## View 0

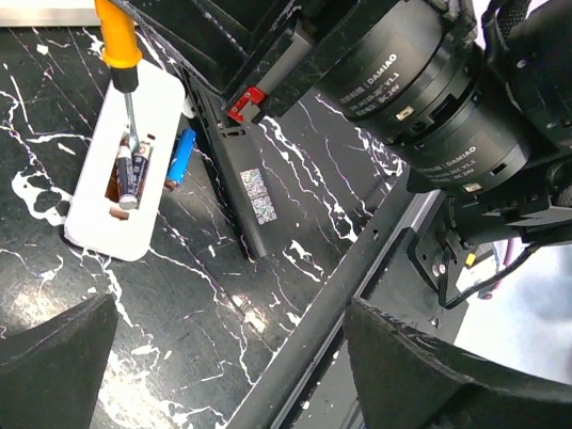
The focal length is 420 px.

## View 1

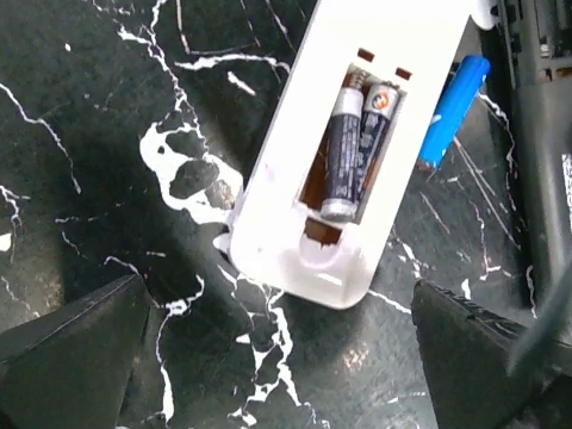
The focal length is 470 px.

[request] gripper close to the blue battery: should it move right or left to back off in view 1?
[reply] left
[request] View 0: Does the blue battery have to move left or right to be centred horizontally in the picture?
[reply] right
